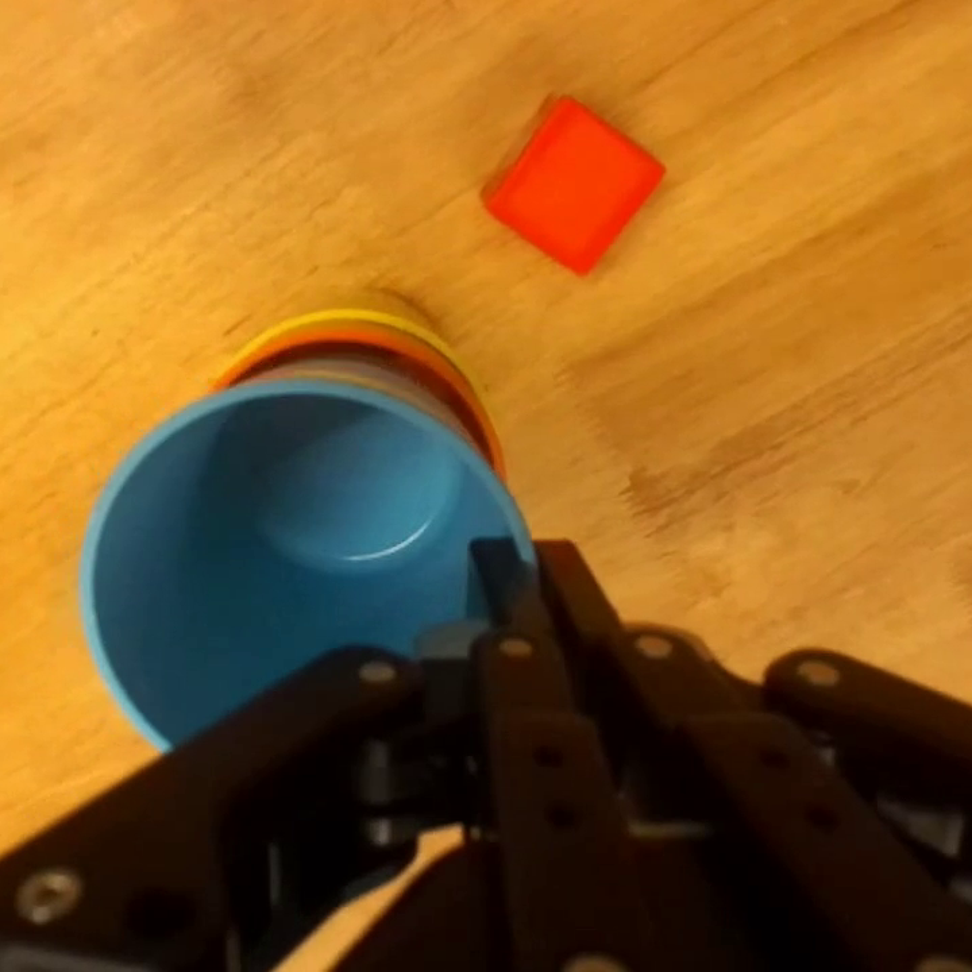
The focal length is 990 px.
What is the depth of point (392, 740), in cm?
11.8
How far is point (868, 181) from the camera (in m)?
0.297
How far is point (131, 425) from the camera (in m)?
0.344
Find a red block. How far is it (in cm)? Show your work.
Location: (574, 186)
Edge pixels: (523, 149), (625, 225)
Size in the image = √((625 − 523)² + (225 − 149)²) = 127 px
Actual size ≈ 3.6 cm
Depth = focal length × actual size ÷ size in the image = 990 × 3.6 ÷ 127 = 28.1 cm
